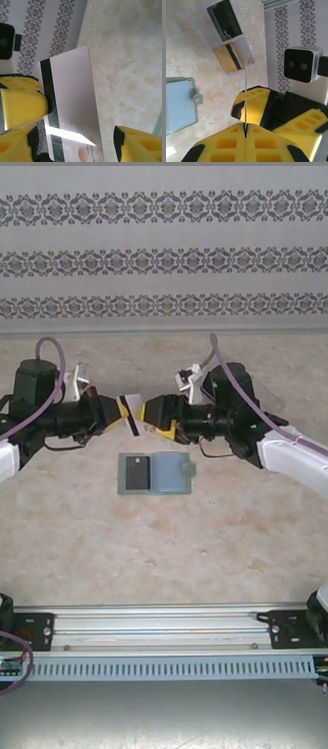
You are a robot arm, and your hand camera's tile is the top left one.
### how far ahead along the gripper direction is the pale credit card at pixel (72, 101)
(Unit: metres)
0.010

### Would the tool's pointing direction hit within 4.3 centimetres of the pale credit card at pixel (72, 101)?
yep

